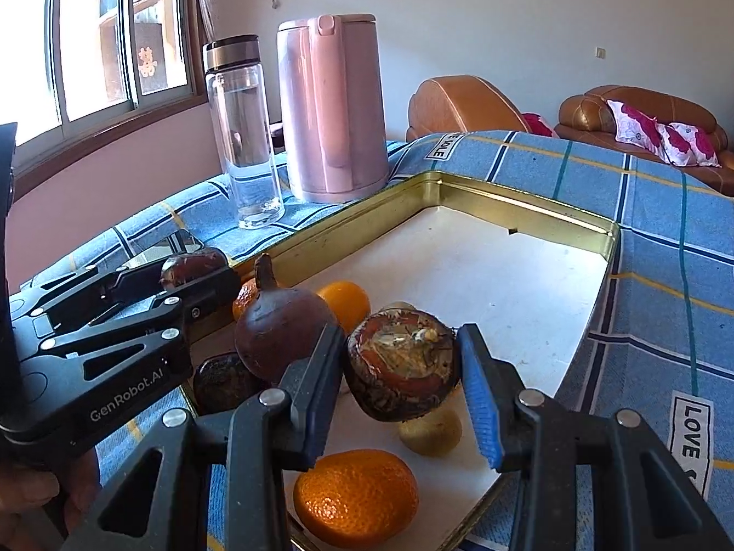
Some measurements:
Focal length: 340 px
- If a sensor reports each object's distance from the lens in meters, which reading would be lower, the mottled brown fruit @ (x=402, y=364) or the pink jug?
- the mottled brown fruit
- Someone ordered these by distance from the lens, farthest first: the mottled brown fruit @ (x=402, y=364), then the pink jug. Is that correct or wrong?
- wrong
